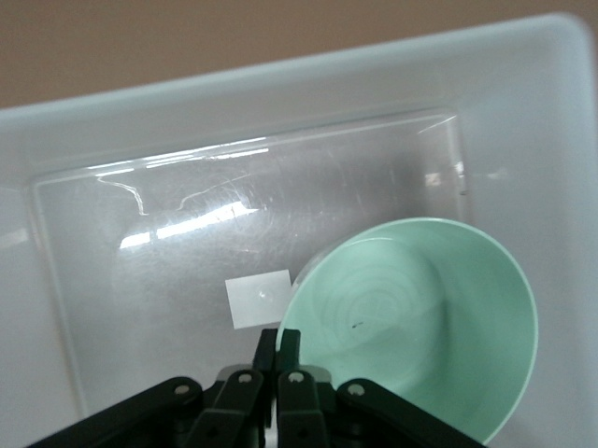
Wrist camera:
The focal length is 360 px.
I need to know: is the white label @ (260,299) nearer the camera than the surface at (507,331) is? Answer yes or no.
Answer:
no
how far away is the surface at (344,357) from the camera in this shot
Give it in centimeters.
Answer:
roughly 21 centimeters
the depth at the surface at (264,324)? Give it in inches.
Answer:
roughly 10 inches
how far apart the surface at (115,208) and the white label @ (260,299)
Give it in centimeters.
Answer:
roughly 12 centimeters
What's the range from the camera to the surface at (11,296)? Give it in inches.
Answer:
roughly 9 inches
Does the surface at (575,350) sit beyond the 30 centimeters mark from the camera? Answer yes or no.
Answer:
no
